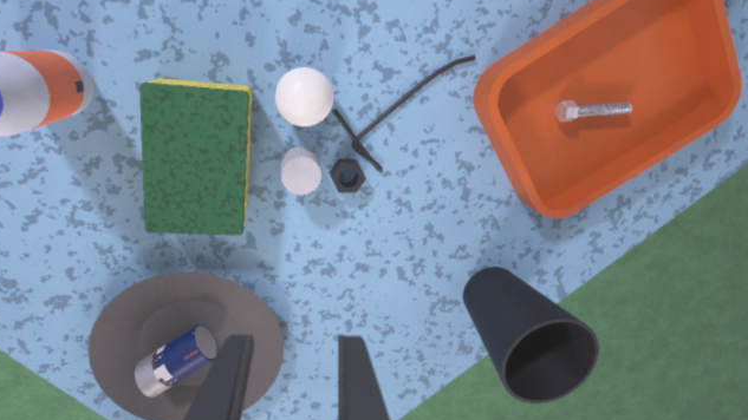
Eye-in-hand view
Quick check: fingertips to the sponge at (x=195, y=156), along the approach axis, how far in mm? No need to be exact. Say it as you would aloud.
one hundred seventy-seven millimetres
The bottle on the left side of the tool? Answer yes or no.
yes
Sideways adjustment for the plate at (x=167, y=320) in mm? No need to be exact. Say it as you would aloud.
one hundred thirty-nine millimetres left
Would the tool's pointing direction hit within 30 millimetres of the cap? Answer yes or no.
no
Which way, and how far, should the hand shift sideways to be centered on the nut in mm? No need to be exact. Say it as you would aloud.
twenty-five millimetres right
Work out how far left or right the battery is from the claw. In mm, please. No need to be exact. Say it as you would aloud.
one hundred twenty-one millimetres left
